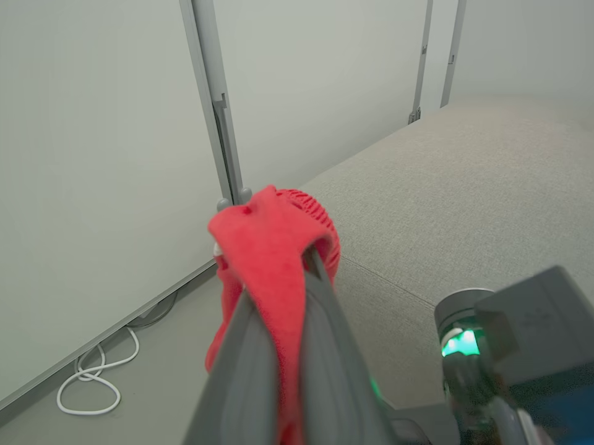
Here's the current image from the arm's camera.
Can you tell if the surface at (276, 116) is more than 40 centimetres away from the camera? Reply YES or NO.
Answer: YES.
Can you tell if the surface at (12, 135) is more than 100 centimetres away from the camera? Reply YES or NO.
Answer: NO.
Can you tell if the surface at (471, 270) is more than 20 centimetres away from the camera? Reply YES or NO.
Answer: YES.
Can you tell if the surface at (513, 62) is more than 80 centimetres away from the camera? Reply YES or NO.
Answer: YES.
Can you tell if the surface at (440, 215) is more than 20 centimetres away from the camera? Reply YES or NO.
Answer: YES.
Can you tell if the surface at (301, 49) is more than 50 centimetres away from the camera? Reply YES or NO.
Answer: YES.
